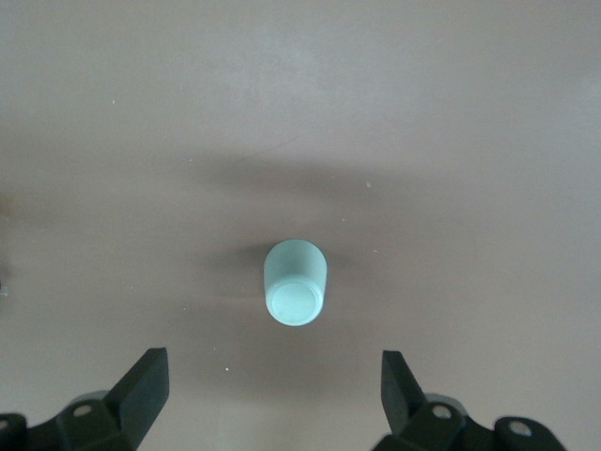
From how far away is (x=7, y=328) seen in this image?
456 mm

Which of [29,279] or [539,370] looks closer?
[29,279]

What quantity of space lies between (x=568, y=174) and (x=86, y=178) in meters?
0.54

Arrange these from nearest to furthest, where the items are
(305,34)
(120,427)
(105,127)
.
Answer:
1. (120,427)
2. (305,34)
3. (105,127)

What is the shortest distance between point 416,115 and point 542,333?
12.87 inches

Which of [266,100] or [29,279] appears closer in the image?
[266,100]

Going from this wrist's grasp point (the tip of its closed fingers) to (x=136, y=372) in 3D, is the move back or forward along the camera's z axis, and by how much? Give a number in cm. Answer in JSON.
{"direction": "back", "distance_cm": 3.7}

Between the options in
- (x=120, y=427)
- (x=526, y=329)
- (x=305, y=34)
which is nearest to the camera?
(x=120, y=427)

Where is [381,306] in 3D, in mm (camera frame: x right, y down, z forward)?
(98, 99, 452)

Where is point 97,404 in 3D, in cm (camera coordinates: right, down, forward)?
(-6.9, 5.9, 12.1)

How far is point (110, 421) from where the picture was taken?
10.9 cm

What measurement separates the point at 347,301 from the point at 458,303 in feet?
0.46

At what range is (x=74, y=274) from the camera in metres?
0.44

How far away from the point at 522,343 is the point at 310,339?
0.28 m

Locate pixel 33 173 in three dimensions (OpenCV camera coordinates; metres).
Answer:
(-0.301, -0.060, 0.401)

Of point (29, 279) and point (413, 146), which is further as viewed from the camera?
point (29, 279)

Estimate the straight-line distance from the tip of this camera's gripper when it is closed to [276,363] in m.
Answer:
0.33

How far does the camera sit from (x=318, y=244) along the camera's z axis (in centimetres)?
42.8

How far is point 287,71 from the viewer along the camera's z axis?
373mm

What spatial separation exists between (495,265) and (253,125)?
12.94 inches

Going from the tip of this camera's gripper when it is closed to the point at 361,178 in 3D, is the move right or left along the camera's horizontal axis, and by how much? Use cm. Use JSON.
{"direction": "right", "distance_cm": 7.6}

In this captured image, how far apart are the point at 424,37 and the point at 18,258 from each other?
52.2 cm

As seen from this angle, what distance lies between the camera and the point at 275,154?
1.304 ft

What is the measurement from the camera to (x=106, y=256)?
0.43m

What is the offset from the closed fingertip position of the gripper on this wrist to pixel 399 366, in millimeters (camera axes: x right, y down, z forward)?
(46, -9, -32)

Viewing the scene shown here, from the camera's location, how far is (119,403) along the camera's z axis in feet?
0.37

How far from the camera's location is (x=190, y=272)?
436mm
